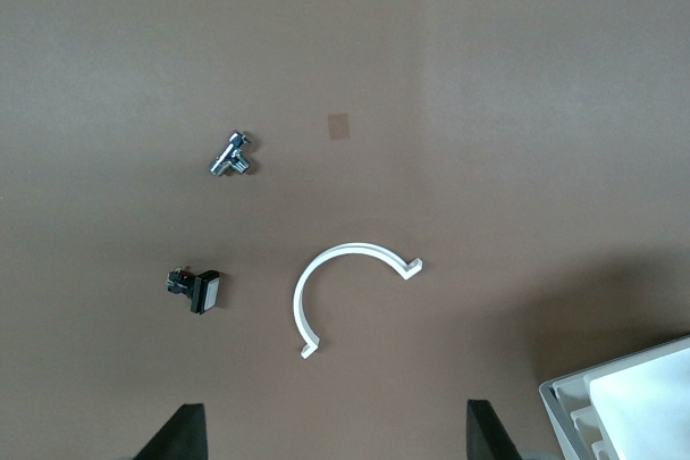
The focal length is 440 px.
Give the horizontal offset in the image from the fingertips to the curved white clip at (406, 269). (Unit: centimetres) 5.9 cm right, roughly.
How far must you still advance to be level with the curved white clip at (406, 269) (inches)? 15.1 in ahead.
